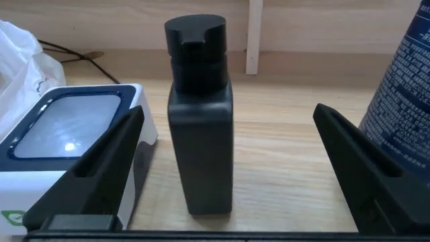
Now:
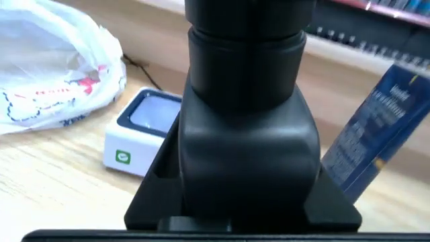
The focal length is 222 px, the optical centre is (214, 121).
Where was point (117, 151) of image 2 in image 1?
[5, 213]
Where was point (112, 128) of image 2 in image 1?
out of view
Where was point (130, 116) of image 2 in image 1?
[15, 148]
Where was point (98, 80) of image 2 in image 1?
[25, 94]
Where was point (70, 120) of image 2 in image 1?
out of view
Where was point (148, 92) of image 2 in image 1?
[56, 94]
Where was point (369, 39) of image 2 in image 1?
out of view
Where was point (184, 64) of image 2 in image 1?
[144, 39]
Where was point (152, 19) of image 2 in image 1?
out of view
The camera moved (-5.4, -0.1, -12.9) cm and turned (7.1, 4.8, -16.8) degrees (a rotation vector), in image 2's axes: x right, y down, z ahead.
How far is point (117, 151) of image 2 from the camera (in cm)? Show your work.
Same point in image 1: (5, 213)
Lens distortion: small
Without the rotation = (5, 213) rotated by (-7.1, -4.8, 16.8) degrees = (-70, 179)
Shift in x = -70 - 117 = -187 px
Pixels from centre = -70 - 214 = -284 px
Depth = (focal length · move right - pixels from centre · move ahead) / shift = (222 · (-5.4) - (-284) · (-12.9)) / (-187) = (-1198.8 - 3663.6) / (-187) = -4862.4 / (-187) = 26.0 cm
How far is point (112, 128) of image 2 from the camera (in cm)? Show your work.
Same point in image 1: out of view, so can't triangulate
Depth ≈ 25.6 cm
